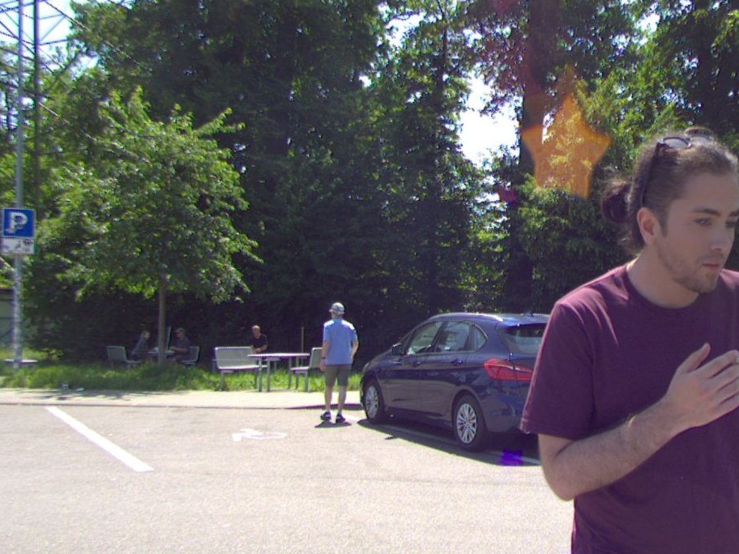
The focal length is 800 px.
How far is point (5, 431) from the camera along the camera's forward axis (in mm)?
11305

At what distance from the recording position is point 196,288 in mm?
19337

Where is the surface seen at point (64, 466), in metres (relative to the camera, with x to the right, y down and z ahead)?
(-2.95, 1.82, 8.49)

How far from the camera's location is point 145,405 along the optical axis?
564 inches

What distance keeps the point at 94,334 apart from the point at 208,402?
20463mm

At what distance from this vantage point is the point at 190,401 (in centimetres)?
1471

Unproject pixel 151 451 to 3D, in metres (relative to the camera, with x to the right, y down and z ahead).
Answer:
(-2.35, 1.86, 9.32)

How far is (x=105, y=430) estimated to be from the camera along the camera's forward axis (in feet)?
36.7

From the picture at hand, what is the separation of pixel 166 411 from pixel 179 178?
7946 millimetres

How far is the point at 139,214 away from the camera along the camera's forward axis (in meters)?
19.2

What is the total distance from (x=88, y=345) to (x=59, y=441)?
23170 millimetres

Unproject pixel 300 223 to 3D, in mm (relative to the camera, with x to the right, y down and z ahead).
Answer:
(-2107, -1657, 26981)

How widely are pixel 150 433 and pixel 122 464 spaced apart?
8.19 ft

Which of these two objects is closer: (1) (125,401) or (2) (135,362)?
(1) (125,401)

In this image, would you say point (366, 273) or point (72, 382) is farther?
point (366, 273)

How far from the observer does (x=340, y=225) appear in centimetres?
2792

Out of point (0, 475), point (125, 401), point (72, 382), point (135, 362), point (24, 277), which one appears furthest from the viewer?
point (24, 277)

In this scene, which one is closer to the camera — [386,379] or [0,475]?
[0,475]

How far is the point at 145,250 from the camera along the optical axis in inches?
736

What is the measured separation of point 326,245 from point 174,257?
8.90 m

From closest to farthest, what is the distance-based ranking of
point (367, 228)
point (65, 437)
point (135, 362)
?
point (65, 437) < point (135, 362) < point (367, 228)

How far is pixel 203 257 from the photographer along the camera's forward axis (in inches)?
741

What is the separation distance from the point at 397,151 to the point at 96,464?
20737 millimetres
